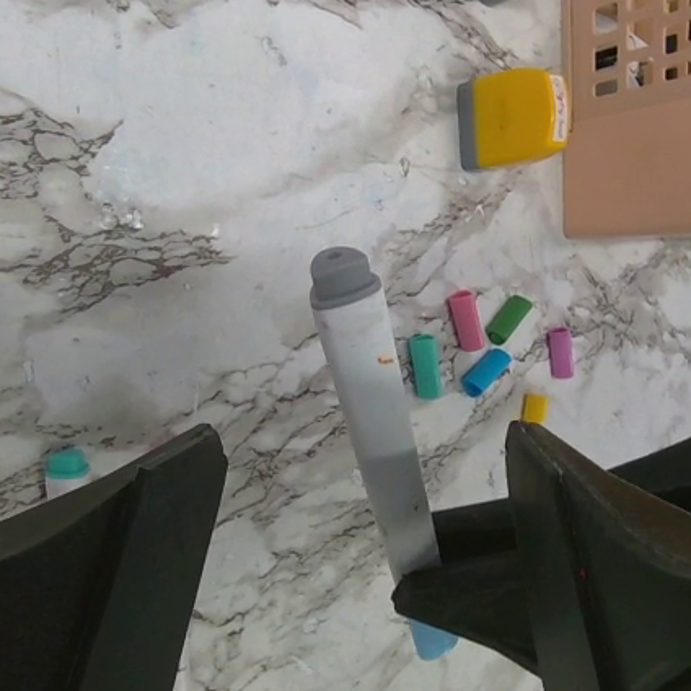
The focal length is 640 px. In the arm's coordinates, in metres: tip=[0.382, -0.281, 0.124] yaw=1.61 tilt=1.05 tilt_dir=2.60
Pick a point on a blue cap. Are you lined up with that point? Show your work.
Blue cap: at (67, 463)
Where the gripper would land if lowered vertically: (362, 436)
Error right in the picture ≈ -0.036 m
Error up in the picture ≈ -0.017 m
Picture right, in the arm's axes = (cos(yaw), sin(yaw)) = (cos(1.61), sin(1.61)) = (-0.039, 0.999)
Picture up, in the arm's axes = (-sin(yaw), cos(yaw)) = (-0.999, -0.039)
Move = error right * picture right + error up * picture up = -0.036 * (-0.039, 0.999) + (-0.017) * (-0.999, -0.039) = (0.018, -0.035) m
Goal = tip + move = (0.382, -0.281) + (0.018, -0.035) = (0.400, -0.316) m
Length of the move = sqrt(0.018^2 + (-0.035)^2) = 0.039 m
Lined up (within 0.02 m)? 0.039 >= 0.02, so no
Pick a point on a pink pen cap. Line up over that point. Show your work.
Pink pen cap: at (462, 303)
Where the gripper would land if lowered vertically: (362, 436)
Error right in the picture ≈ 0.151 m
Error up in the picture ≈ 0.034 m
Picture right, in the arm's axes = (cos(yaw), sin(yaw)) = (cos(1.61), sin(1.61)) = (-0.039, 0.999)
Picture up, in the arm's axes = (-sin(yaw), cos(yaw)) = (-0.999, -0.039)
Move = error right * picture right + error up * picture up = 0.151 * (-0.039, 0.999) + 0.034 * (-0.999, -0.039) = (-0.040, 0.150) m
Goal = tip + move = (0.382, -0.281) + (-0.040, 0.150) = (0.342, -0.131) m
Length of the move = sqrt((-0.040)^2 + 0.150^2) = 0.155 m
Lined up to begin with (within 0.02 m)? 0.155 >= 0.02, so no
